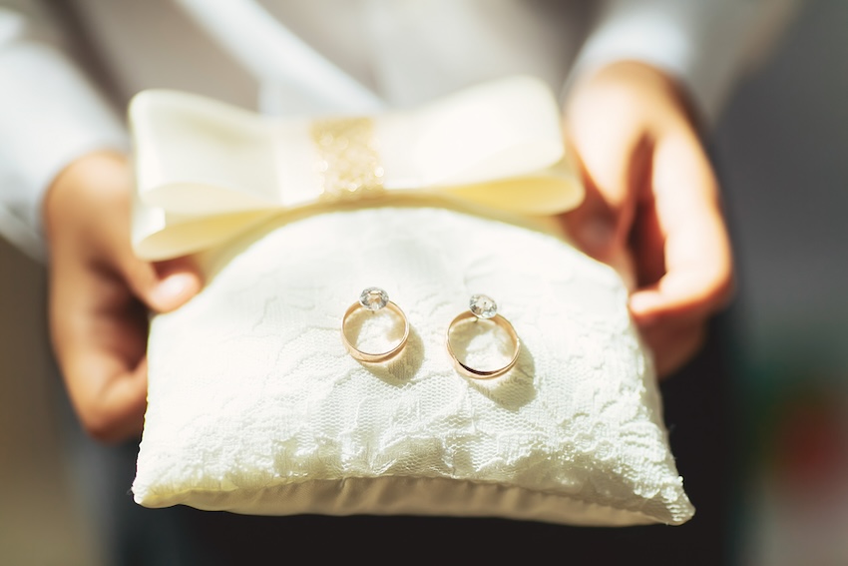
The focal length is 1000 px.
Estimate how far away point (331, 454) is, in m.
0.263
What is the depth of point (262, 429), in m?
0.262
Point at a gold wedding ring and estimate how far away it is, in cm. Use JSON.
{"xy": [478, 314], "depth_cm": 27.6}
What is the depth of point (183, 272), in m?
0.301
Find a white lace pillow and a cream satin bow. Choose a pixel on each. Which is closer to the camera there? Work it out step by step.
White lace pillow: at (408, 409), depth ≈ 26.6 cm
Cream satin bow: at (337, 161), depth ≈ 30.9 cm
Comparison: 26.6 < 30.9
Answer: white lace pillow
